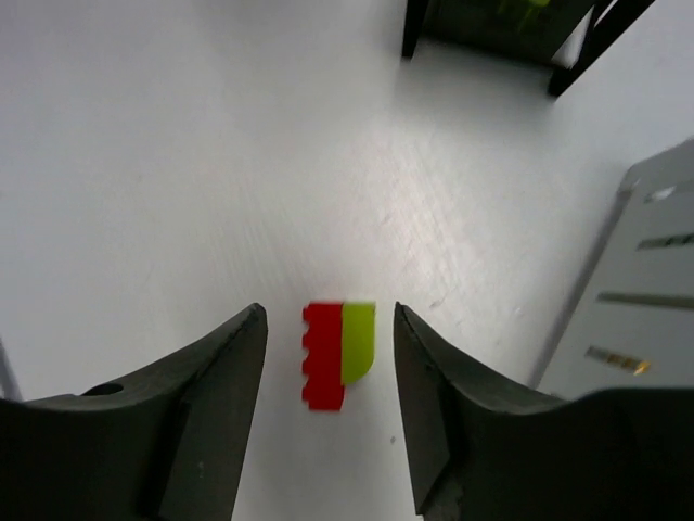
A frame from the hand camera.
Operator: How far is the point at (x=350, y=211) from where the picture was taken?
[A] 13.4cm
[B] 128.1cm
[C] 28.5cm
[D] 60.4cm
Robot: C
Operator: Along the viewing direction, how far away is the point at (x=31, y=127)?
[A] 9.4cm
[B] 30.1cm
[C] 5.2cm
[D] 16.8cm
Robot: B
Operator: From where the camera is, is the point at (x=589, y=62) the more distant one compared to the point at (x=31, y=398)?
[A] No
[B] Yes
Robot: A
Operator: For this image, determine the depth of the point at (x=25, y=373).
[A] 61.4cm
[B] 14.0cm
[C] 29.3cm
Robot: C
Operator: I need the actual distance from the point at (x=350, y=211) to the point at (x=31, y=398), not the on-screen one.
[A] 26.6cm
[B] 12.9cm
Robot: A
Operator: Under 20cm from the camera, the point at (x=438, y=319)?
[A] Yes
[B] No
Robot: B
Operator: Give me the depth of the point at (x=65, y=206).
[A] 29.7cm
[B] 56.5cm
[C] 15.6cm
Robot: A
